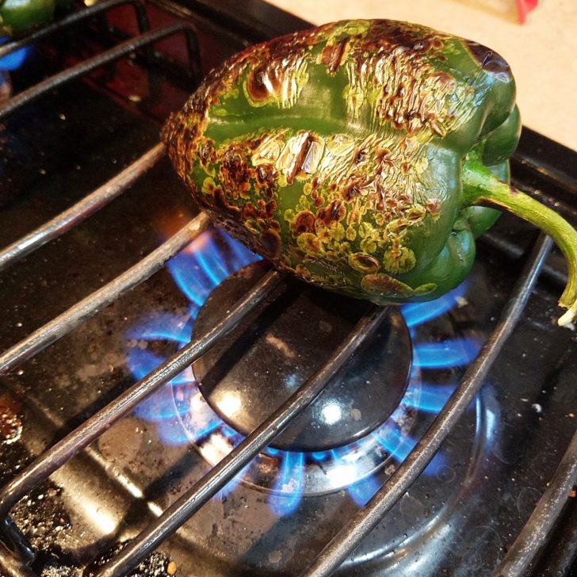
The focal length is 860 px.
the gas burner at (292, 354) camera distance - 29.3 cm
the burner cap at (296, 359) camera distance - 29.1 cm
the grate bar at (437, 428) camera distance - 24.8 cm
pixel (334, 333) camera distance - 29.7 cm
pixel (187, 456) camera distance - 28.3 cm
